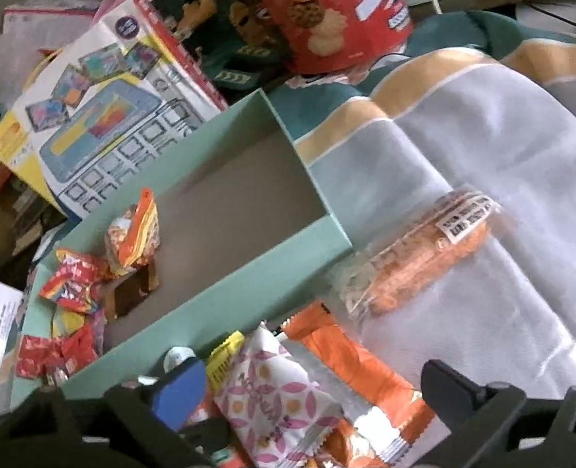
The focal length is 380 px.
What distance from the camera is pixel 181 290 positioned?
34.7 cm

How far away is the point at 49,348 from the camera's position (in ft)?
1.213

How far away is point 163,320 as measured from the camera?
0.248 m

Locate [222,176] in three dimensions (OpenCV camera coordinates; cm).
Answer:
(-7.5, -6.7, 43.4)

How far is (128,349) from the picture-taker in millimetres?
258

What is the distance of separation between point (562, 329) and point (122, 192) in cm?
45.9

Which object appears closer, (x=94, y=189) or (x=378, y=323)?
(x=378, y=323)

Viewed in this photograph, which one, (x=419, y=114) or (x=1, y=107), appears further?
(x=1, y=107)

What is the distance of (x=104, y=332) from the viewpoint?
1.212 ft

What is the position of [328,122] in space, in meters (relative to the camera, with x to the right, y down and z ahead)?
(0.042, -0.118, 0.392)

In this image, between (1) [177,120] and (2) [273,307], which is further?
(1) [177,120]

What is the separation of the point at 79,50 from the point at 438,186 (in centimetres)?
43.3

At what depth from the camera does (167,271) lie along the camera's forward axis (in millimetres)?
377

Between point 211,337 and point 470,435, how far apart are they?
234 millimetres

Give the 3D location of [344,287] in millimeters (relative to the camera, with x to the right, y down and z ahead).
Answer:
(35, 33, 236)

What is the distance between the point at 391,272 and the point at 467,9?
1.496ft

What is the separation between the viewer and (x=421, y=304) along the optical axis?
0.224 metres

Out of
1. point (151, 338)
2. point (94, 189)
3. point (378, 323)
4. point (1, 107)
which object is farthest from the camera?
point (1, 107)

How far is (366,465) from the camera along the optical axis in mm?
162

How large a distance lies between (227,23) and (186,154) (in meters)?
0.343

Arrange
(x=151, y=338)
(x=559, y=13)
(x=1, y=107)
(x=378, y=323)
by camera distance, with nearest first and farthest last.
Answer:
(x=378, y=323), (x=151, y=338), (x=559, y=13), (x=1, y=107)

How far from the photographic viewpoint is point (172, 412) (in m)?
0.102

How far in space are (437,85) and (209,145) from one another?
25.7cm
